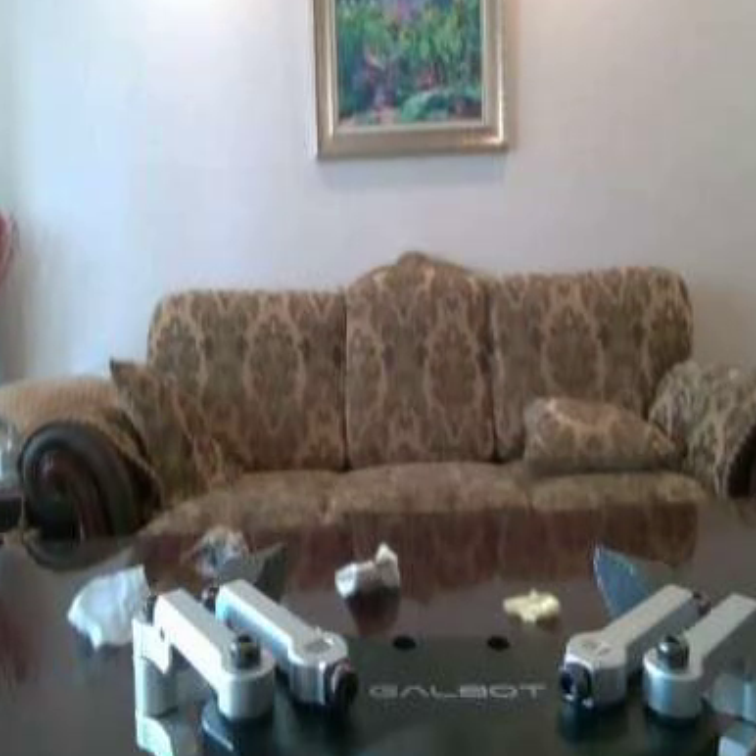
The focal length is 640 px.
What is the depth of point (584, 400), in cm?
226.8
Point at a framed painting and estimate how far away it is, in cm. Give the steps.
Position in the image: (408, 12)
Opposite edges: (316, 50), (502, 45)
Span in the image = √((502 − 316)² + (50 − 45)²) = 186 px
Actual span ≈ 76.4 cm
Depth = focal length × actual span ÷ span in the image = 640 × 76.4 ÷ 186 = 262.9 cm
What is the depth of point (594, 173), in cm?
262.5
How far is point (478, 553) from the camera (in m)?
1.097
